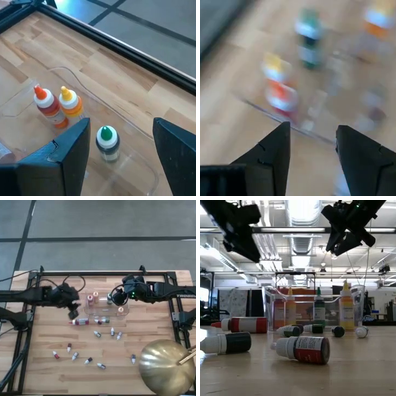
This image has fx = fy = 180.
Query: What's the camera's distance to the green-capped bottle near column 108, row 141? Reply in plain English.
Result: Close to 22.8 centimeters.
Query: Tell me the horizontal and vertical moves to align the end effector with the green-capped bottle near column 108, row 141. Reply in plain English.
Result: Move the gripper 1.2 centimeters left and 7.7 centimeters down.
